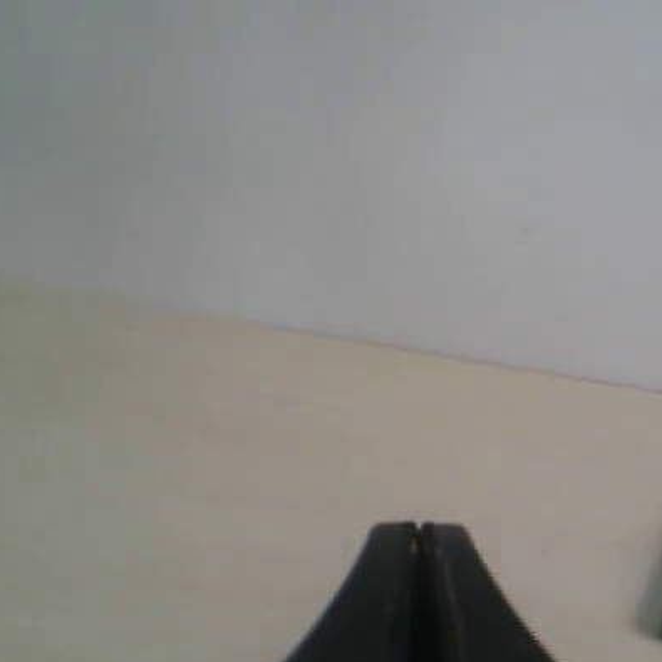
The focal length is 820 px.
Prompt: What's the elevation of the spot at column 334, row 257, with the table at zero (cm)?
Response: About 7.3 centimetres

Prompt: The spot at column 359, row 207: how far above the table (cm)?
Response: About 11.9 centimetres

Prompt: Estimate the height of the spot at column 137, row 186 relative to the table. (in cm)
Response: About 10.3 centimetres

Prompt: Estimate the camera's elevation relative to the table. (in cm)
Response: About 38.4 centimetres

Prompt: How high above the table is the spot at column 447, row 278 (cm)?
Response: About 7.2 centimetres

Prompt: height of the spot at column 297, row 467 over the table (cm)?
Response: About 0.0 centimetres

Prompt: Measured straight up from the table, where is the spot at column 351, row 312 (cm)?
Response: About 2.4 centimetres

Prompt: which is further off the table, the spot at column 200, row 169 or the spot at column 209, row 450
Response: The spot at column 200, row 169

